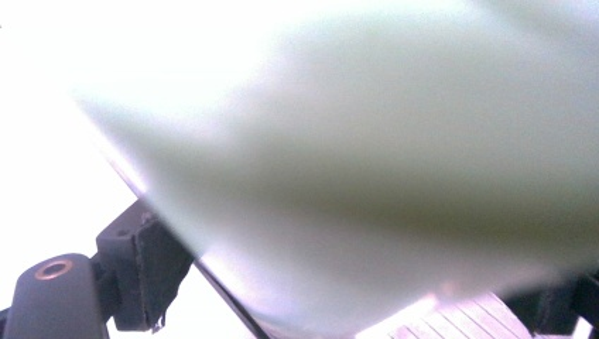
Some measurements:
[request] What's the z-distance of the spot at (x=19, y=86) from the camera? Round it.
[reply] 27 cm
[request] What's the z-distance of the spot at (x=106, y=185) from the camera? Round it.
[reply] 22 cm
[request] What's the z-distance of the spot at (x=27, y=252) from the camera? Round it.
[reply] 19 cm
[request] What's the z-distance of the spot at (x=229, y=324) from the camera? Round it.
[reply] 17 cm
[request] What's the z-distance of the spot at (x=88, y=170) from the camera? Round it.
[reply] 22 cm
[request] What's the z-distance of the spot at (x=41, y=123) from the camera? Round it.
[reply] 25 cm
